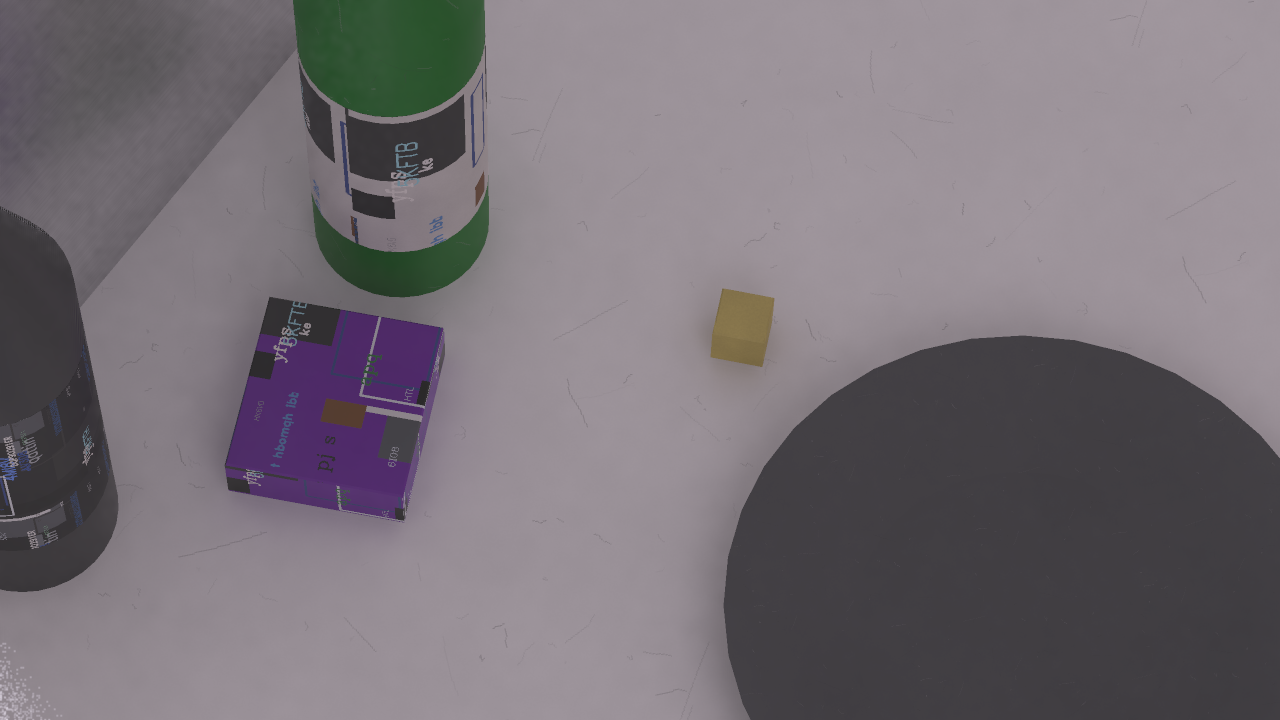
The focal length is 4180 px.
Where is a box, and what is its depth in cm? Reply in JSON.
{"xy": [335, 409], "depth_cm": 174.8}
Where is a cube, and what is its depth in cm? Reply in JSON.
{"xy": [742, 327], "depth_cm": 177.3}
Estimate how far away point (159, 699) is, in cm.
171.2
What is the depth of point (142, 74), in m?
1.72
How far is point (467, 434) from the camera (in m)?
1.77
